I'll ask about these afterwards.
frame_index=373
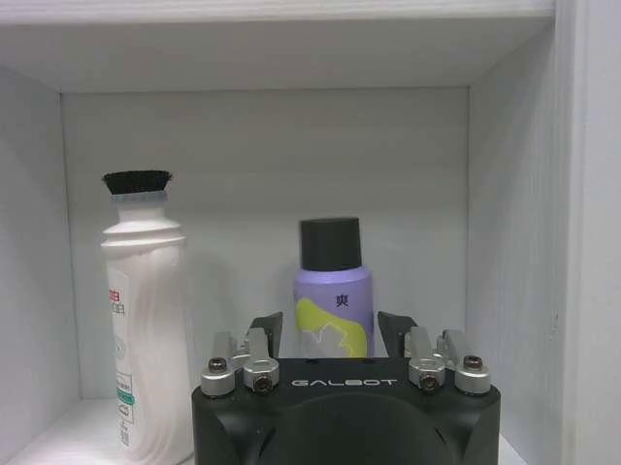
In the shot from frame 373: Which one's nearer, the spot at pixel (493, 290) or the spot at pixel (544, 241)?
The spot at pixel (544, 241) is the nearer one.
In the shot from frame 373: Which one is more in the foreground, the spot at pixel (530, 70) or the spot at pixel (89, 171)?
Looks like the spot at pixel (530, 70).
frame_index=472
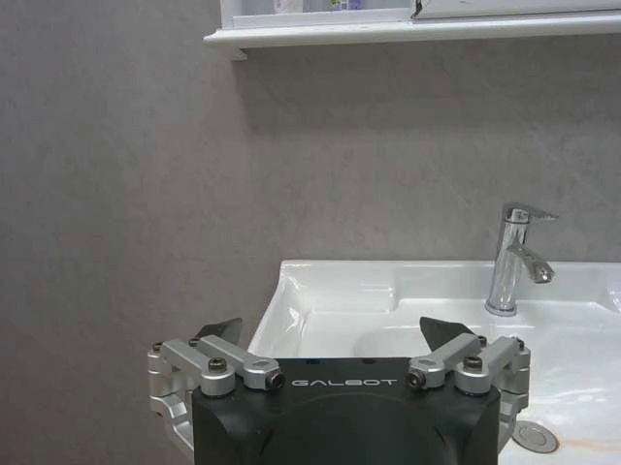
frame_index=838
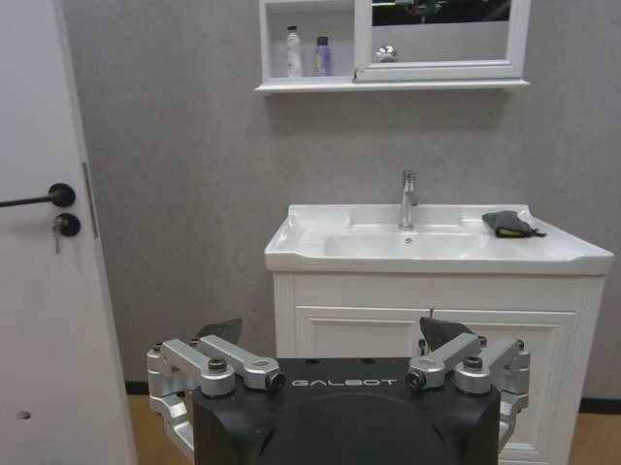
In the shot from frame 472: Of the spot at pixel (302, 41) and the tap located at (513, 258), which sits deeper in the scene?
The farther one is the tap located at (513, 258).
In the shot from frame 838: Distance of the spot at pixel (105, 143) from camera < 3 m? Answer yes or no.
yes
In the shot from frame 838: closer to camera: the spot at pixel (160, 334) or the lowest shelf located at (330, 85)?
The lowest shelf located at (330, 85), I think.
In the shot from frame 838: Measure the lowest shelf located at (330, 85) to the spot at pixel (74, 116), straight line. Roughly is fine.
I get 0.66 m.
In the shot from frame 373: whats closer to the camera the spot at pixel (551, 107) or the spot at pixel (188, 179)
The spot at pixel (551, 107) is the nearer one.
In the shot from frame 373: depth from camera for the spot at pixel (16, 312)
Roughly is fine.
The spot at pixel (16, 312) sits about 0.22 m away.
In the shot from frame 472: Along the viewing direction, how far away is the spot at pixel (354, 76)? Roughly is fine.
Around 0.64 m.
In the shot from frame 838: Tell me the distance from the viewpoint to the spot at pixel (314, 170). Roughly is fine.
Roughly 1.30 m from the viewpoint.
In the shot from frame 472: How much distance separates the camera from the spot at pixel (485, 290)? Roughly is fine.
Close to 0.69 m.
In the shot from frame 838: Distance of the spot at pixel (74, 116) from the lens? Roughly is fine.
Looks like 0.78 m.
